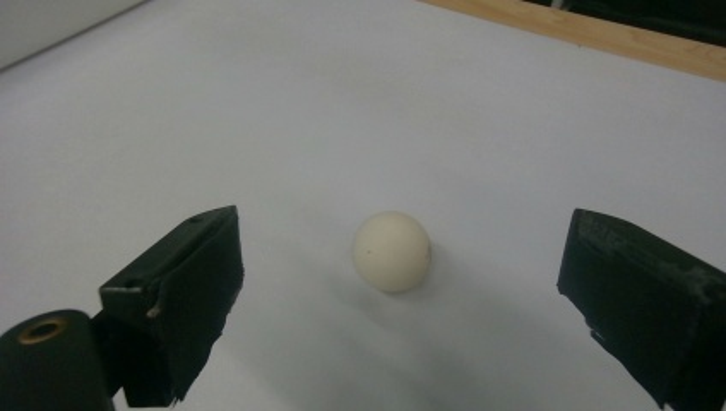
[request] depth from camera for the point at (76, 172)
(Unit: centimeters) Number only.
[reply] 26.1
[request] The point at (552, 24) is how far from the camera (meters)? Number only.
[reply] 0.389
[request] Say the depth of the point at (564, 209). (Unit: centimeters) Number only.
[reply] 22.7
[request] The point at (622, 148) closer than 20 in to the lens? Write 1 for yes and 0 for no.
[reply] 1
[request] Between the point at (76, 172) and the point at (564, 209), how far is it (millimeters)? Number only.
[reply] 329
